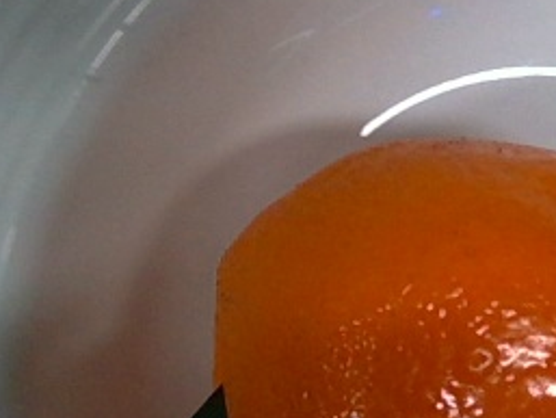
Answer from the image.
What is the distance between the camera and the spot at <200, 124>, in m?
Estimated at 0.119 metres.

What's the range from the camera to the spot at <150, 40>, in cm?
The depth is 11.2 centimetres.

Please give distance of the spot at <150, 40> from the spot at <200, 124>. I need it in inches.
Roughly 0.5 inches in a straight line.

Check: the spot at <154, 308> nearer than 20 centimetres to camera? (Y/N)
Y.

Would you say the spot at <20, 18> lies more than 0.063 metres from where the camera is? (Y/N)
Y.

